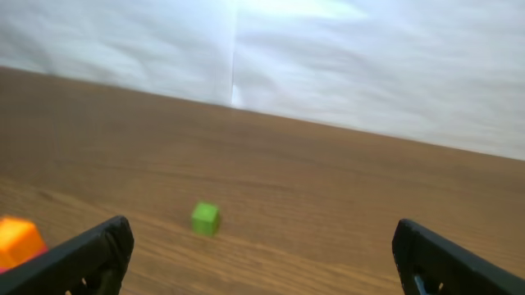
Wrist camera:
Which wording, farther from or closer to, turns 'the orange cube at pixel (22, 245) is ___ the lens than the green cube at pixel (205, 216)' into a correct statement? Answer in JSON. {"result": "closer to"}
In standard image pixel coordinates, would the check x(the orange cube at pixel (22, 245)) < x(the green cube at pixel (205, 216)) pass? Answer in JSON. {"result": "yes"}
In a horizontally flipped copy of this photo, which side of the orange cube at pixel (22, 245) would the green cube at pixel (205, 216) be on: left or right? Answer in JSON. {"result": "left"}
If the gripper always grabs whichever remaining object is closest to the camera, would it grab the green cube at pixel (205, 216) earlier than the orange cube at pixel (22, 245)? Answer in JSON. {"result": "no"}
